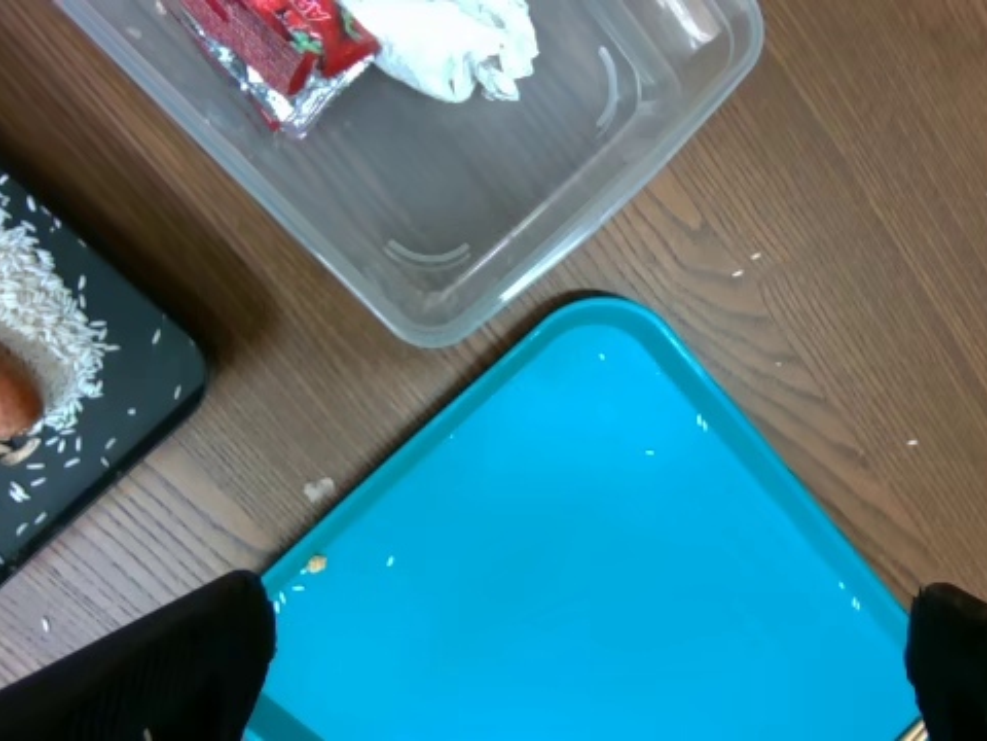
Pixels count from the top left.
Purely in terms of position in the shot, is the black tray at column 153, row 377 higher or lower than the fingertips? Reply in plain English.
In the shot, the black tray at column 153, row 377 appears higher than the fingertips.
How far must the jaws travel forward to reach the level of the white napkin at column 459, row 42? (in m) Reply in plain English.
The fingertips would draw level with the white napkin after a forward move of 0.239 meters.
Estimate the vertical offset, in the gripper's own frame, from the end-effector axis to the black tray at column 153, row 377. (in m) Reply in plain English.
The up/down offset of the black tray at column 153, row 377 from the tool axis, in the tool frame, is 0.061 meters down.
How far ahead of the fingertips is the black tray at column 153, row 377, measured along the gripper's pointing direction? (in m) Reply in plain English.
Along the tool axis, the black tray sits beyond the tool tip by 0.197 meters.
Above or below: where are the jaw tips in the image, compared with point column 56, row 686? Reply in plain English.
In the image, the jaw tips are above point column 56, row 686.
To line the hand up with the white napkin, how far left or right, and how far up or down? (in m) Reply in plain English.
Lining up the fingers on the white napkin means moving them 0.056 meters left and 0.074 meters up.
